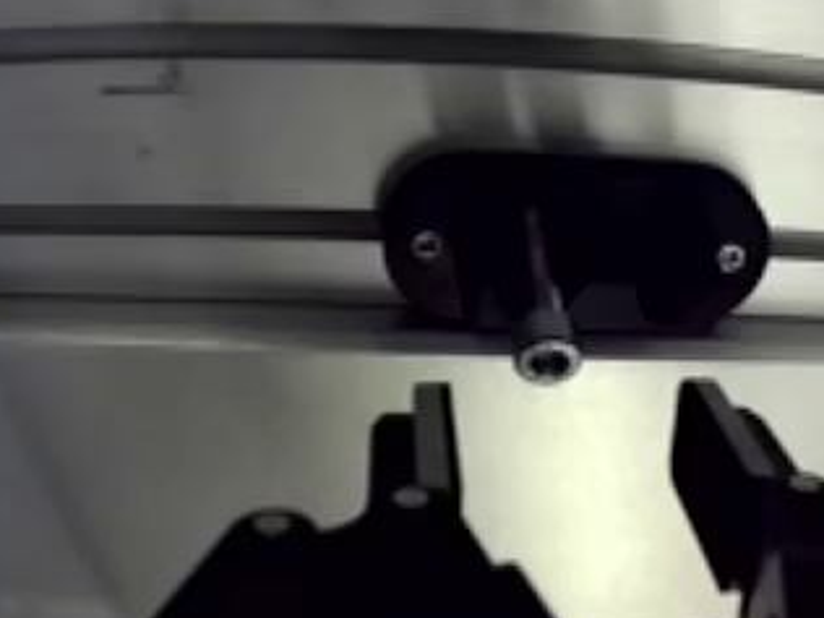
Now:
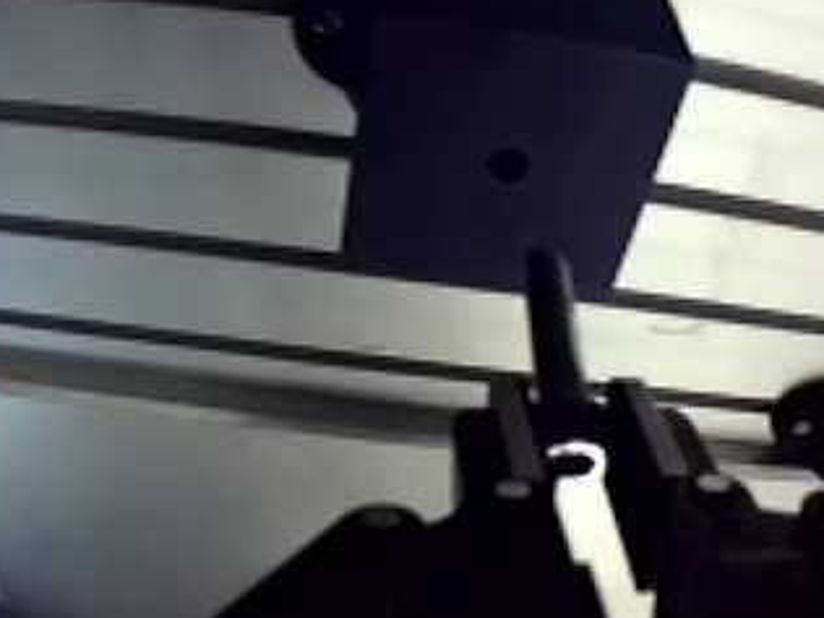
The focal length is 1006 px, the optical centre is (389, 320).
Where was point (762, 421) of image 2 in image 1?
[371, 255]
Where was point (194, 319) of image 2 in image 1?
out of view
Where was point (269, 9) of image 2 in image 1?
out of view
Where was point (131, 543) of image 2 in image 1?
out of view
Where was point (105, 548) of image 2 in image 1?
out of view
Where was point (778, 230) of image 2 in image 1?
out of view
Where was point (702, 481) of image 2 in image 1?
on the gripper
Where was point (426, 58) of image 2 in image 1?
out of view
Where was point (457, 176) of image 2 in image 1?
out of view
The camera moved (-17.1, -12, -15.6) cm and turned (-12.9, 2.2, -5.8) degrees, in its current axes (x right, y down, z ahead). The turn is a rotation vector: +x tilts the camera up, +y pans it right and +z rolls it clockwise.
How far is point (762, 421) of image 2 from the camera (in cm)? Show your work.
Same point in image 1: (371, 255)
Lens distortion: too large to triangulate
Estimated depth ≈ 41.2 cm
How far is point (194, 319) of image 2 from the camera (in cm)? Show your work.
Same point in image 1: out of view, so can't triangulate
Estimated depth ≈ 37.9 cm
